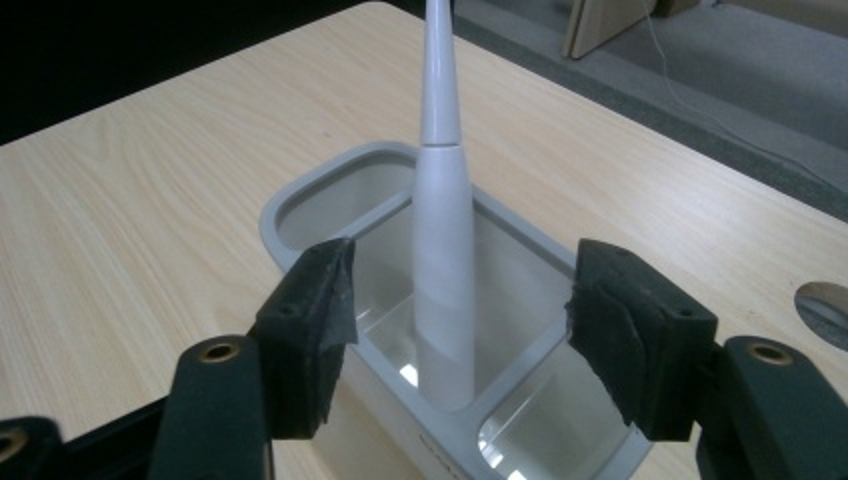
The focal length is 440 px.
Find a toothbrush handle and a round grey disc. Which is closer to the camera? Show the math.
Toothbrush handle: pixel (445, 249), depth ≈ 15.9 cm
Round grey disc: pixel (825, 301), depth ≈ 27.9 cm
Depths: 15.9 < 27.9
Closer: toothbrush handle
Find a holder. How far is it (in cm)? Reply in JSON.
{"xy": [301, 215], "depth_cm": 17.8}
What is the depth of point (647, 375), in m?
0.073
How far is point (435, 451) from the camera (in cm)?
12.8
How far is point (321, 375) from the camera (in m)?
0.071
